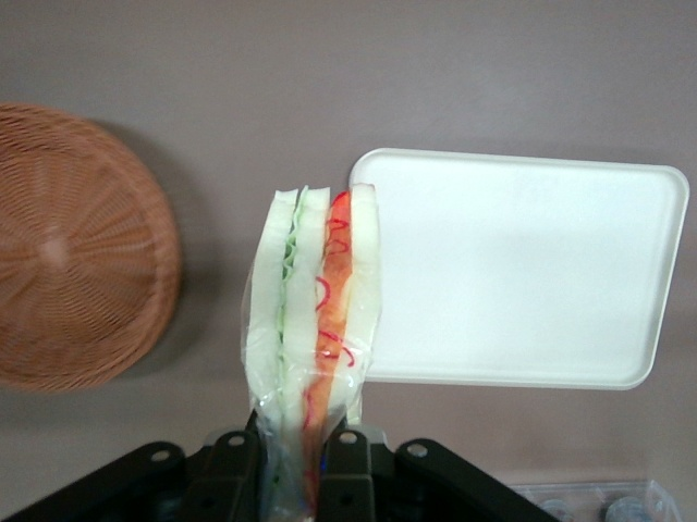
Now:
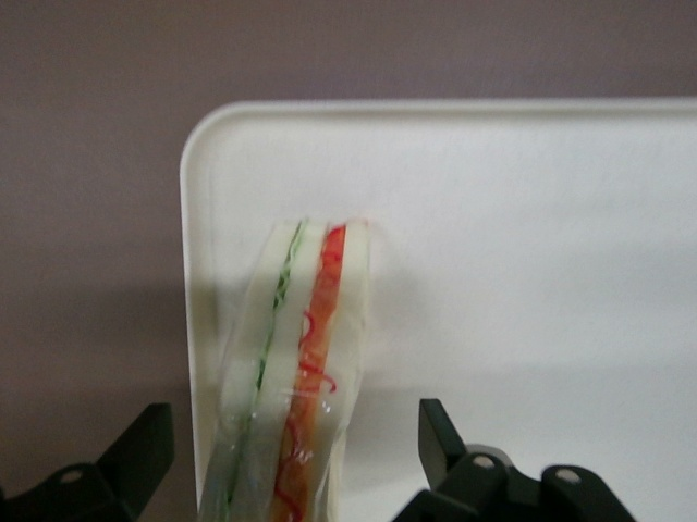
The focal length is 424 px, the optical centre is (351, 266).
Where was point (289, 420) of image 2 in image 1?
moved
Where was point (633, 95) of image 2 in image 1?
[550, 156]
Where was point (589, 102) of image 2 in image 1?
[532, 158]
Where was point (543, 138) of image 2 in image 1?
[511, 172]
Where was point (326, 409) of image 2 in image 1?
moved
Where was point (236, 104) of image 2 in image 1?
[376, 147]
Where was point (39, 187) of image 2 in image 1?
[275, 179]
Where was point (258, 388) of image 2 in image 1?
moved
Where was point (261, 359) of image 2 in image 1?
moved
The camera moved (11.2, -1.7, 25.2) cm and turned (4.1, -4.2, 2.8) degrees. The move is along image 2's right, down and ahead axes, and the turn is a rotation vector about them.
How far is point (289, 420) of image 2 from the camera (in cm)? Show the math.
In image 1: it moved, so can't triangulate
Depth ≈ 14.9 cm
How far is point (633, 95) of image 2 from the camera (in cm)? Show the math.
In image 1: (550, 156)
Lens distortion: small
Corrected for the turn = (550, 156) rotated by (-4.1, 4.2, -2.8) degrees = (580, 174)
Disparity in y = 174 − 95 = 79 px
Pixels from centre = 174 − 266 = -92 px
Depth = (focal length × move down − pixels from centre × move ahead) / disparity = (424 × (-1.7) − (-92) × 25.2) / 79 = (-720.8 − (-2318.4)) / 79 = 1597.6 / 79 = 20.2 cm
